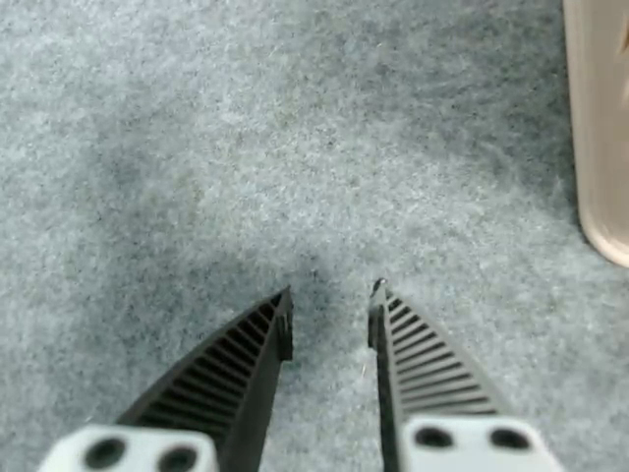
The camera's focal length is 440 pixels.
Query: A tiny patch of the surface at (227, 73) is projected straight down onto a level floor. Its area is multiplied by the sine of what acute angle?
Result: 90 degrees.
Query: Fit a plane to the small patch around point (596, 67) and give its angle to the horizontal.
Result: 86 degrees.
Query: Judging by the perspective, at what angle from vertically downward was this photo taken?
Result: 18 degrees.
